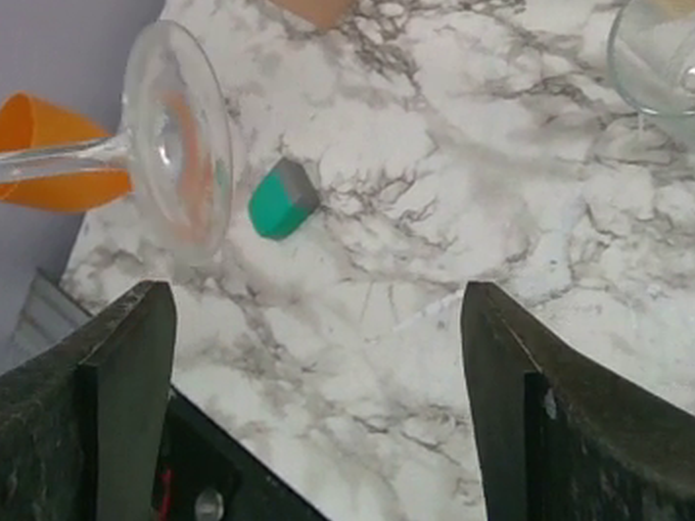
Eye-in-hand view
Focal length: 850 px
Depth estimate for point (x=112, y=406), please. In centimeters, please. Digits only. 10.9
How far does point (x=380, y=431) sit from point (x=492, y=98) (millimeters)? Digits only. 222
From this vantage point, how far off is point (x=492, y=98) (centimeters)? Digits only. 53.2
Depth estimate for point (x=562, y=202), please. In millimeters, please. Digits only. 486
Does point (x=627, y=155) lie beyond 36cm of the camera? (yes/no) yes
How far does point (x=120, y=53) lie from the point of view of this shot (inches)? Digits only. 33.9
